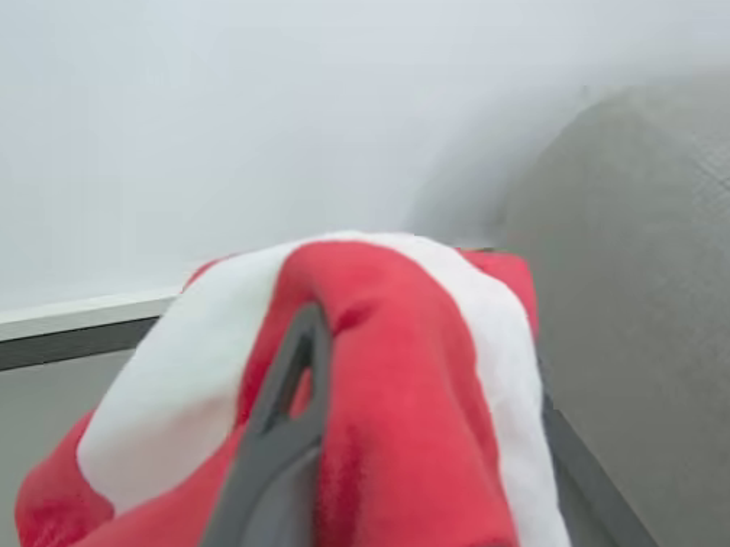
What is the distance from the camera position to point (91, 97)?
0.51 meters

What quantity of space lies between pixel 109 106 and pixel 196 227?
0.14 meters

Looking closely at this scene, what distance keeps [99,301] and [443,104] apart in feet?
1.19

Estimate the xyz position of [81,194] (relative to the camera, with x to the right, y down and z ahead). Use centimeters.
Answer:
(-22.8, -6.4, 55.6)

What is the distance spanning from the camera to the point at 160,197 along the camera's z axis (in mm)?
590

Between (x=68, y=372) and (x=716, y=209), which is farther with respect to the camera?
(x=68, y=372)

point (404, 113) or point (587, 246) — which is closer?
point (587, 246)

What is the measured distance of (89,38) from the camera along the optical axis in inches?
18.86

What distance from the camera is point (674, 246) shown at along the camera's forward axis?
48.1 centimetres

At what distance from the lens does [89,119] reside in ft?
1.70

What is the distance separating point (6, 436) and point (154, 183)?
9.86 inches

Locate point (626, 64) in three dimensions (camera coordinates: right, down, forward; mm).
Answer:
(259, -208, 716)

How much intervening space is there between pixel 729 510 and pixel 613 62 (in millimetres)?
439

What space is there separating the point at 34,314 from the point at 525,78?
49.6 cm

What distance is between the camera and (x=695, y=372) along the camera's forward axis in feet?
1.52

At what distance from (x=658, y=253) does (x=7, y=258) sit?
496 mm

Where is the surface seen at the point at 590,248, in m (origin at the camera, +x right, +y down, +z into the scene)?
(0.167, -0.019, 0.537)

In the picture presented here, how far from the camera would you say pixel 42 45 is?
46.9cm

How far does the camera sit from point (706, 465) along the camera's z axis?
0.47 meters

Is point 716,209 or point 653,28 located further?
point 653,28

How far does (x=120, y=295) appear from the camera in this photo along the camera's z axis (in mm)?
639
